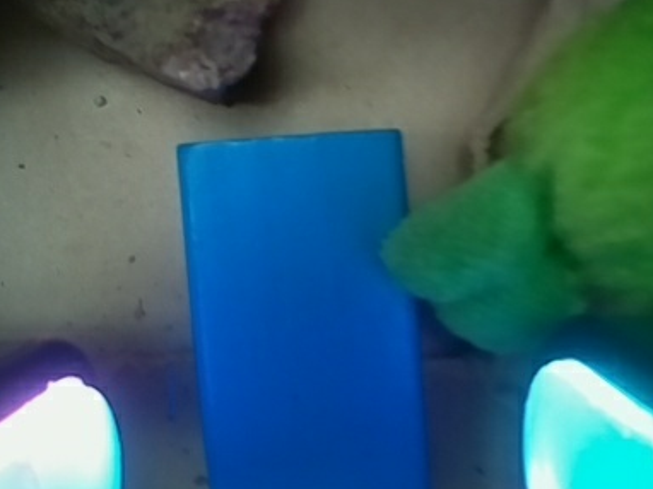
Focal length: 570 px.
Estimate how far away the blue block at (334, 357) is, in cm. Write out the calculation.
Physical size ≈ 2.9 cm
Endpoints: (199, 369), (419, 350)
Size in pixels = √((419 − 199)² + (369 − 350)²) = 221 px
Depth = focal length × physical size / size in pixels = 570 × 2.9 / 221 = 7.5 cm
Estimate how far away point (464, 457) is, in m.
0.090
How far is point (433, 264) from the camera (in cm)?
6.7
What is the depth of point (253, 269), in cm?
7.5
